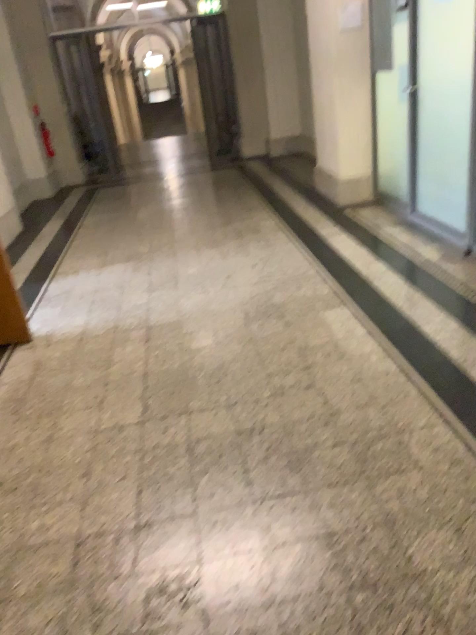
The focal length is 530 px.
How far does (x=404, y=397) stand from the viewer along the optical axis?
2299mm

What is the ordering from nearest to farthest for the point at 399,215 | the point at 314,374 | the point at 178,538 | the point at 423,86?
the point at 178,538
the point at 314,374
the point at 423,86
the point at 399,215

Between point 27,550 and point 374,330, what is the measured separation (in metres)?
1.95

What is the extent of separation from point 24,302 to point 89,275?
0.56 m

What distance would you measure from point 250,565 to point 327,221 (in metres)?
3.77

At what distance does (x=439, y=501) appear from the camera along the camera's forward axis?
69.3 inches

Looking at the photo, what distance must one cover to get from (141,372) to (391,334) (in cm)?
134

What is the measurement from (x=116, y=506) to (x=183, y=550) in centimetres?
35

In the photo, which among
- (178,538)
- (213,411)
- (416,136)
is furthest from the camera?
(416,136)

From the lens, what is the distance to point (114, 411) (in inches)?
97.4

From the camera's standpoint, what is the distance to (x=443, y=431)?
2064 mm

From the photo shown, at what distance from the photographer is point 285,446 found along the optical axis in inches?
82.7

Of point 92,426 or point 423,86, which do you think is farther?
point 423,86

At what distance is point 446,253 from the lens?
3.70 m

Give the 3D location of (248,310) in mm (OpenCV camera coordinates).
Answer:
(56, -35, 3318)

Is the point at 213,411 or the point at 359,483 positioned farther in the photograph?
the point at 213,411

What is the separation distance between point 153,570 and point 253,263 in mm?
2747

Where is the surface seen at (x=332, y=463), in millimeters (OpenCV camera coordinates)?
(347, 551, 1973)

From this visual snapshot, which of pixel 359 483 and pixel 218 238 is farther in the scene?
pixel 218 238

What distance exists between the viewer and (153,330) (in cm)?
323

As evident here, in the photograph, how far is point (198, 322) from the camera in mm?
3246

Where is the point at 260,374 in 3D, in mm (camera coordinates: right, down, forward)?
(105, 290, 2615)

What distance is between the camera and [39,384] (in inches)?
110
